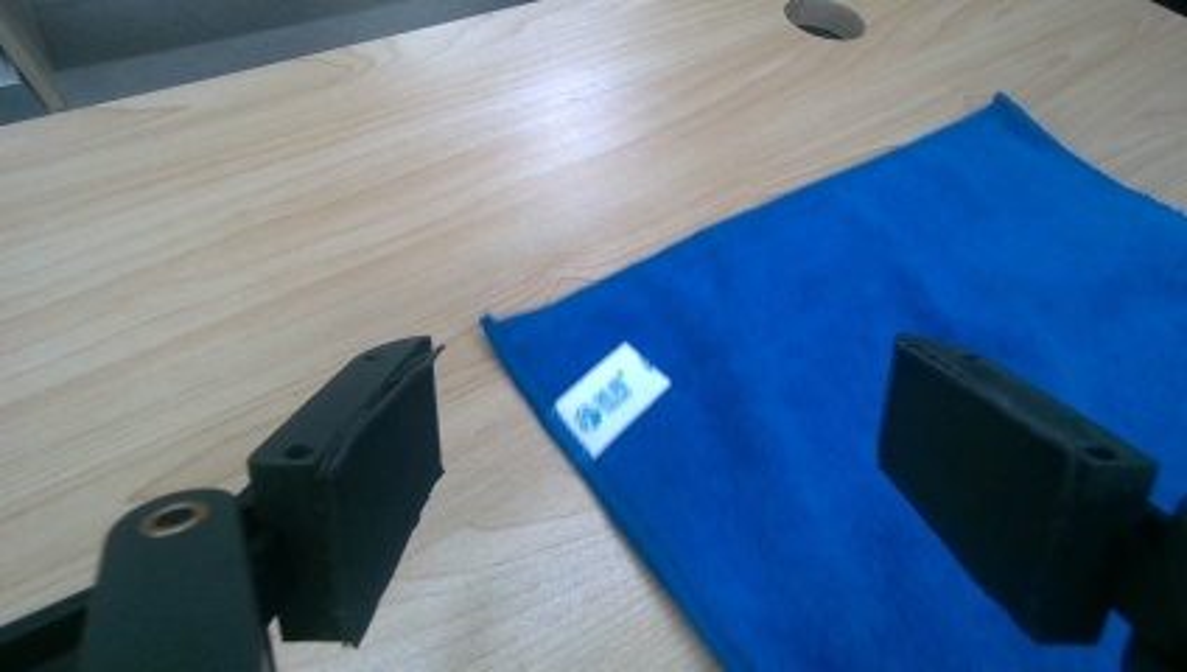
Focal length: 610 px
- the white label breadth: 23 mm
- the cloth distance to camera: 231 mm
- range the white label located at [611, 401] to the cloth located at [911, 295]: 127 mm
